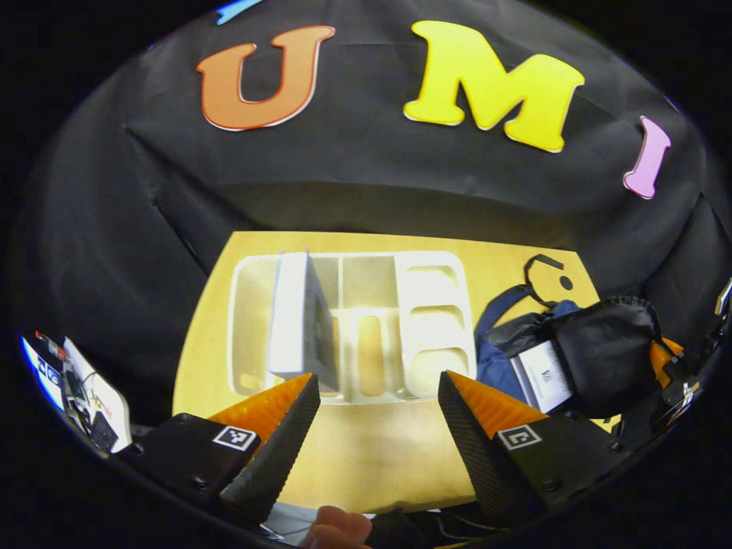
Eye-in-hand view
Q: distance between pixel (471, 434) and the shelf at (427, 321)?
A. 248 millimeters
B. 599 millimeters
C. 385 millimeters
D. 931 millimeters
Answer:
A
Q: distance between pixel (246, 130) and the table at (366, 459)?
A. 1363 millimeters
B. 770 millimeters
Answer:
B
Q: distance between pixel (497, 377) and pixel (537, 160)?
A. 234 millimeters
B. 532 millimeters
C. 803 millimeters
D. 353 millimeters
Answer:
B
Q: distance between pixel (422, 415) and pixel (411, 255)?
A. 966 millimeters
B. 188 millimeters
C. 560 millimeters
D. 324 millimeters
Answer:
D
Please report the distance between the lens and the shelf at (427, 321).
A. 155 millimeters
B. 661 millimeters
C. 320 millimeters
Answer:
C
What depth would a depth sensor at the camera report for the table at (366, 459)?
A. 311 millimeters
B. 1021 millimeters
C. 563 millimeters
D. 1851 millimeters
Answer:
A
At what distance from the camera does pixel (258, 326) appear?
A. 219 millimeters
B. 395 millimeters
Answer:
B
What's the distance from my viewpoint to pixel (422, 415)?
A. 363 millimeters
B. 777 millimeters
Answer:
A
